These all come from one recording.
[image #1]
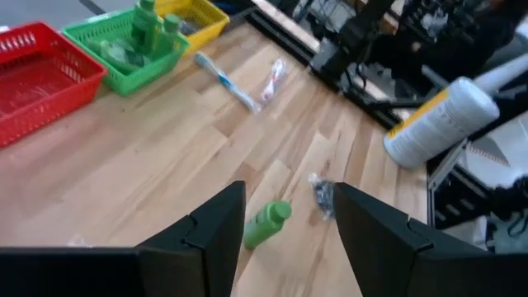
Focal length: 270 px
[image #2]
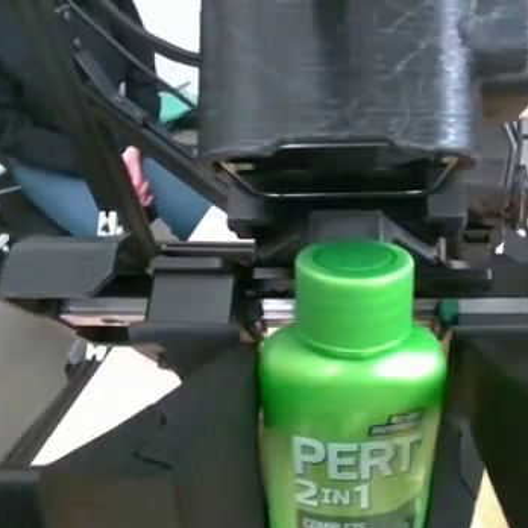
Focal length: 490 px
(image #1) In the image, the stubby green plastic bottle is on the left.
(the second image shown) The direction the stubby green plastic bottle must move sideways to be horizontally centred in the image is left.
